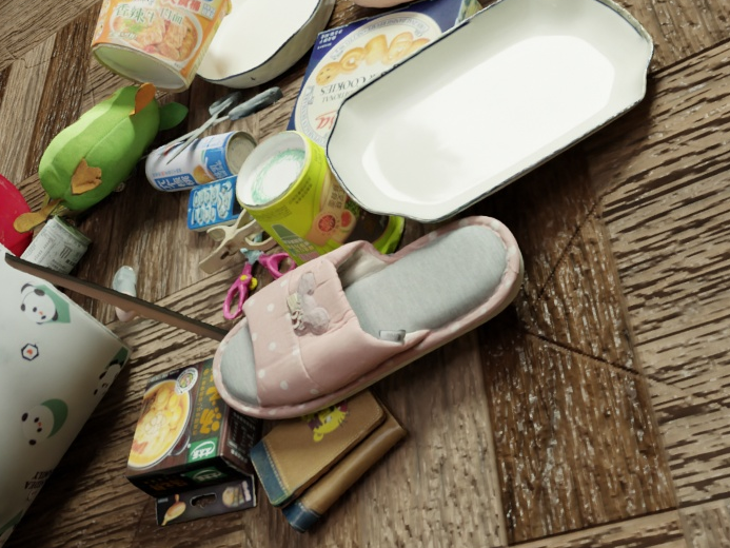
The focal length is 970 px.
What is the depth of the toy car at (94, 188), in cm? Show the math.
Edges: (38, 171), (136, 164)
Real size across the line of sight ≈ 12.3 cm
Size in the image = √((136 − 38)² + (171 − 164)²) = 98 px
Distance = focal length × real size / size in the image = 970 × 12.3 / 98 = 121.7 cm
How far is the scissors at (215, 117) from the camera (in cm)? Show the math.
Edges: (155, 151), (278, 87)
Real size across the line of sight ≈ 15.2 cm
Size in the image = √((278 − 155)² + (151 − 87)²) = 139 px
Distance = focal length × real size / size in the image = 970 × 15.2 / 139 = 106.1 cm
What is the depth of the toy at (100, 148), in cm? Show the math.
Edges: (21, 231), (171, 101)
Real size across the line of sight ≈ 22.7 cm
Size in the image = √((171 − 21)² + (231 − 101)²) = 198 px
Distance = focal length × real size / size in the image = 970 × 22.7 / 198 = 111.2 cm
